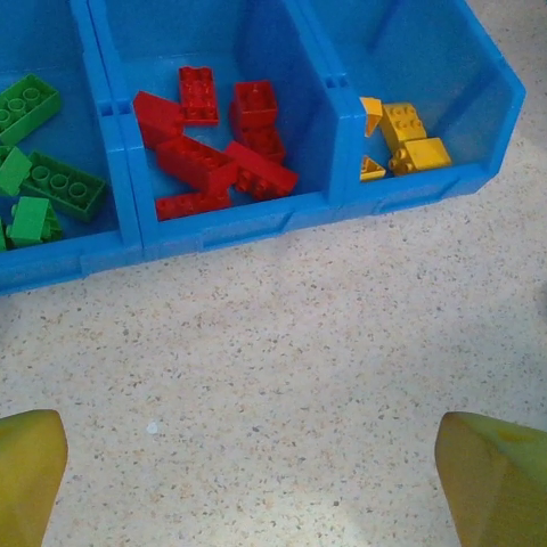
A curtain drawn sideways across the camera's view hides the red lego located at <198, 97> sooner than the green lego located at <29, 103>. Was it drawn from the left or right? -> right
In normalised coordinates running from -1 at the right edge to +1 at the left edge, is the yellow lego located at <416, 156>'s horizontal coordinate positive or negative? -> negative
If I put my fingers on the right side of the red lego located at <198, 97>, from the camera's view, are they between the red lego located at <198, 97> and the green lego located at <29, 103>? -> no
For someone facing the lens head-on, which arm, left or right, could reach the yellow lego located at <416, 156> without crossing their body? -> left
